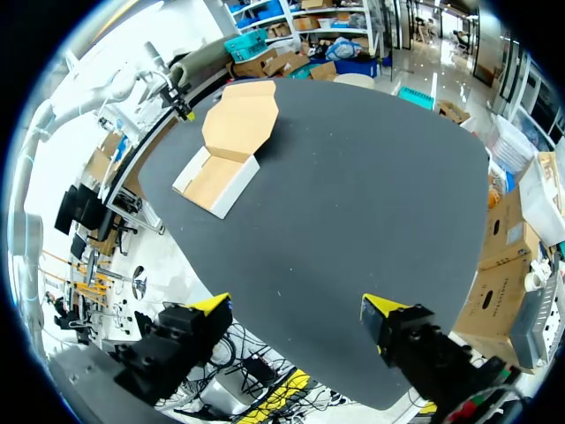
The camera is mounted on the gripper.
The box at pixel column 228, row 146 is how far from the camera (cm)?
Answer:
39.2
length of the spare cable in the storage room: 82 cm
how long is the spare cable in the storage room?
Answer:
82 cm
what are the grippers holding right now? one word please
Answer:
nothing
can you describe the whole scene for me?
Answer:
it's a wide fisheye view of a dark grey table in a busy indoor workspace, with a small white and tan cardboard box on it. two black grippers with yellow tips reach in from the bottom, above a tangle of cables. around the table there are shelves, more cardboard boxes and assorted equipment.
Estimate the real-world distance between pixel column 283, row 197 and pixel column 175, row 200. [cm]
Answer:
33.5
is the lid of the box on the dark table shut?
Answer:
no, the lid is open.
